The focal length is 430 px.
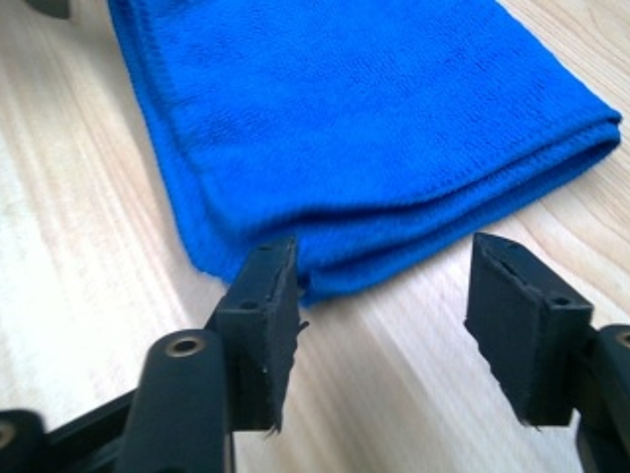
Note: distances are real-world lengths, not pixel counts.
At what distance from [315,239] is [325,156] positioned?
34mm

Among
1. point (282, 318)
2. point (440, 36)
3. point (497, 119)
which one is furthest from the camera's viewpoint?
point (440, 36)

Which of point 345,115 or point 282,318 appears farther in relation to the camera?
point 345,115

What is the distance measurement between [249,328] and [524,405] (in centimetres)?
4.9

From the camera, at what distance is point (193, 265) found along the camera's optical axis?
145 mm

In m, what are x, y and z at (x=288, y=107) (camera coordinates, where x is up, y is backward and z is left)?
(0.049, -0.164, 0.010)

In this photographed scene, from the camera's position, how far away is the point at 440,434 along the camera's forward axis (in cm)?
11.8

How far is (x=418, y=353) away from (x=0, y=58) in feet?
0.703

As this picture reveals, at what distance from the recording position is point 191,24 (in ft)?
0.597

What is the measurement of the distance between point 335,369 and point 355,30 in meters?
0.141

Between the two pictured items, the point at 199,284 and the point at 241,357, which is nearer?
the point at 241,357

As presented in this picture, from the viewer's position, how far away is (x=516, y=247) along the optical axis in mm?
87

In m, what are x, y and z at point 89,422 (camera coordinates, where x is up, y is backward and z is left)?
(-0.027, -0.064, 0.032)

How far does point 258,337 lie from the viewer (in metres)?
0.071

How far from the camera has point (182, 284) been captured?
143mm

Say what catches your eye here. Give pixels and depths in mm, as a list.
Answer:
- folded blue cloth [357,127]: 160 mm

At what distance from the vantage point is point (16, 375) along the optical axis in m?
0.130

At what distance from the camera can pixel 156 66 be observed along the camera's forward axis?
0.173 meters
